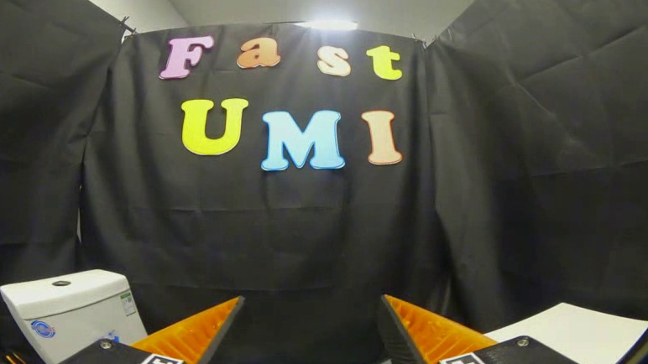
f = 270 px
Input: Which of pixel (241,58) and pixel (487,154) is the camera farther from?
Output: pixel (241,58)
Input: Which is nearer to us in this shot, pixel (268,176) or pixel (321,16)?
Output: pixel (268,176)
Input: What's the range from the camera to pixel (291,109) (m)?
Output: 1.24
